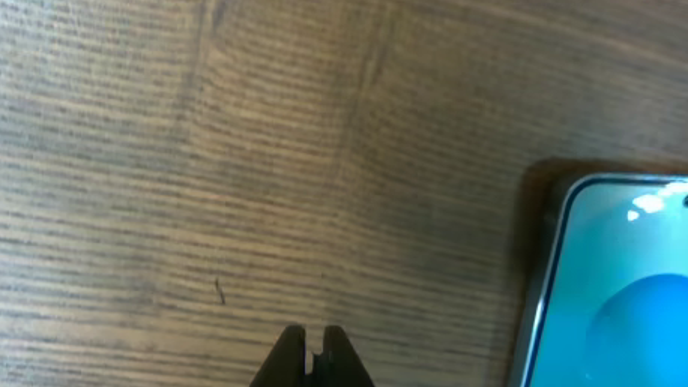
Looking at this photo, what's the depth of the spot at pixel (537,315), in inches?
~5.2 inches
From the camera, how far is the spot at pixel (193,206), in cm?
~10.9 centimetres
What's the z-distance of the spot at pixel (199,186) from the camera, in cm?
~10.8 centimetres
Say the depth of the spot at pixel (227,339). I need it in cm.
~12.0 centimetres
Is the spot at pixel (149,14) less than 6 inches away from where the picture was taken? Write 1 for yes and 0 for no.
1
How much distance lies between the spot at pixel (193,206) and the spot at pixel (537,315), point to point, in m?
~0.093 metres
